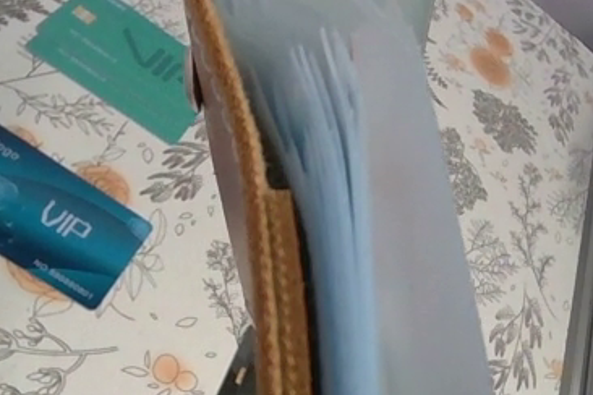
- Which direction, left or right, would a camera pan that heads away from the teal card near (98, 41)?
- right
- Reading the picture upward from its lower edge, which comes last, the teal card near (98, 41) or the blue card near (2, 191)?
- the teal card
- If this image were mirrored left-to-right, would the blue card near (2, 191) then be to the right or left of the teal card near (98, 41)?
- right
